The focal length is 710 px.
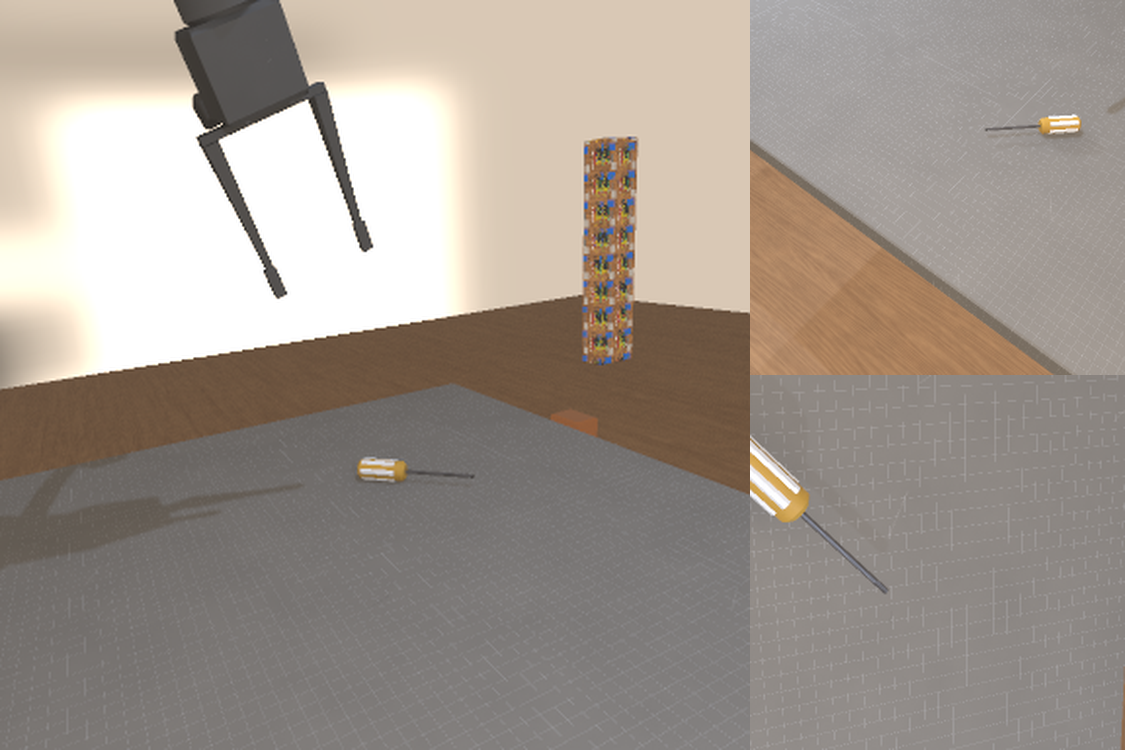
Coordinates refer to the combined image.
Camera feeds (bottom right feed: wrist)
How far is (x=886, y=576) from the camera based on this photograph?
40.3cm

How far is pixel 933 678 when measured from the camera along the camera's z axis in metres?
0.432

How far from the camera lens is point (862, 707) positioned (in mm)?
410

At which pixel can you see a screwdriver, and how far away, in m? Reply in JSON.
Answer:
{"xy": [774, 489], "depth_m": 0.337}

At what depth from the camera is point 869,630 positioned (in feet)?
1.324
